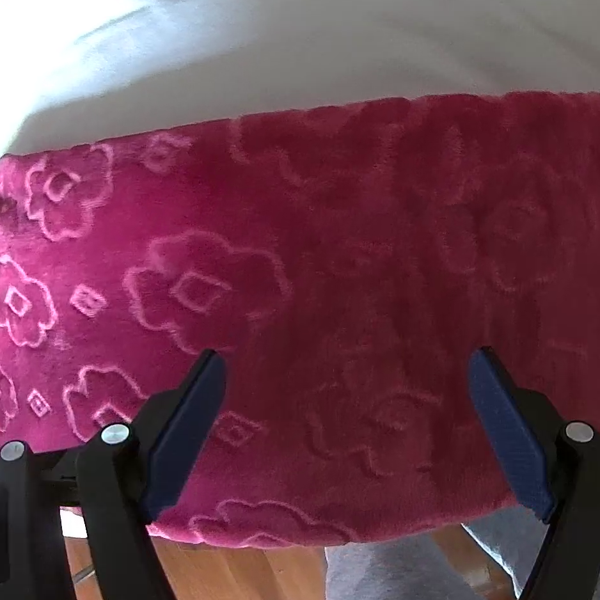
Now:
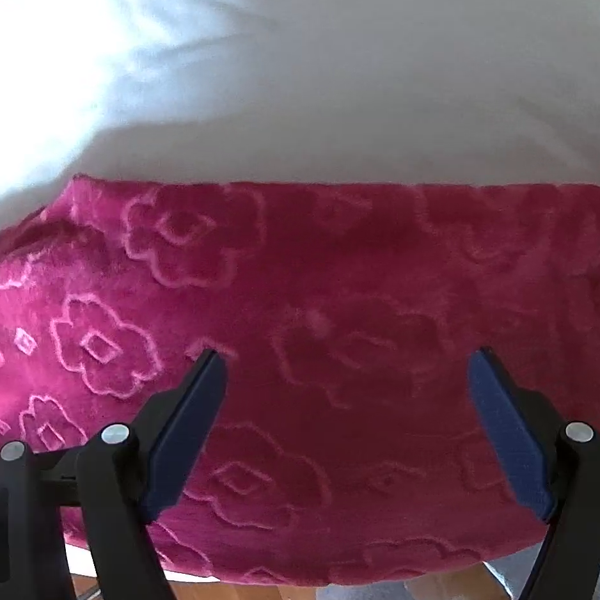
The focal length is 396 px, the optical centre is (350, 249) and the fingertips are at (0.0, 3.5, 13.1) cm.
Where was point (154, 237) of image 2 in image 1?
[43, 198]
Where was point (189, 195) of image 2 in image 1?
[67, 157]
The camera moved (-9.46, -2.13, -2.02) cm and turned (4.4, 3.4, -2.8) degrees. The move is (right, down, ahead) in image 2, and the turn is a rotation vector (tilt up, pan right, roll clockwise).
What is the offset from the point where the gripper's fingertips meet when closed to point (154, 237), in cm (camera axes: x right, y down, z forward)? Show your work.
Same point in image 1: (43, 198)
Lens distortion: too large to triangulate
Estimated depth ≈ 21.0 cm
Right of the camera ≈ -11.4 cm
Down from the camera ≈ -0.7 cm
From the fingertips = (right, down, depth) − fingertips = (-11.4, -0.7, 21.0) − (0.0, 3.5, 13.1) = (-11.4, -4.2, 7.9) cm
Between the fingers? no
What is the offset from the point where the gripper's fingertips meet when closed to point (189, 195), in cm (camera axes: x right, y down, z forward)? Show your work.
Same point in image 1: (67, 157)
Lens distortion: too large to triangulate
Estimated depth ≈ 20.9 cm
Right of the camera ≈ -9.1 cm
Down from the camera ≈ -3.1 cm
From the fingertips = (right, down, depth) − fingertips = (-9.1, -3.1, 20.9) − (0.0, 3.5, 13.1) = (-9.1, -6.6, 7.8) cm
Between the fingers? no
